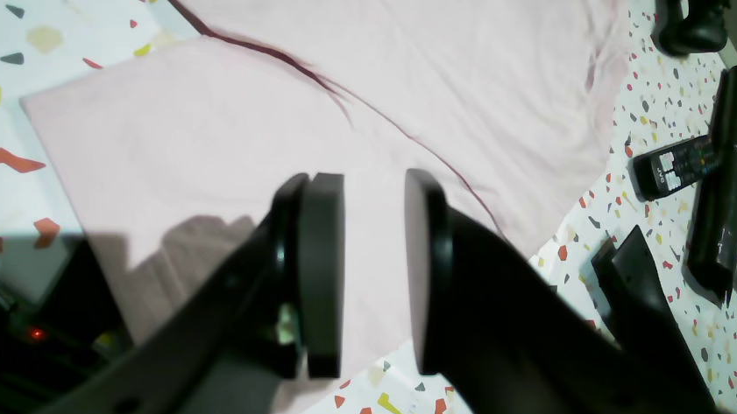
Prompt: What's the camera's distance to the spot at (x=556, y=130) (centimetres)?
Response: 43.3

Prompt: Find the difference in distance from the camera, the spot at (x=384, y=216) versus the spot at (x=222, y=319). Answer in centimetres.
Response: 23.7

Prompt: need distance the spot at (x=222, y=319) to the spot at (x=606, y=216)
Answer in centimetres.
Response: 45.6

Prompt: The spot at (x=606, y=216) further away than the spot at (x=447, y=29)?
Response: Yep

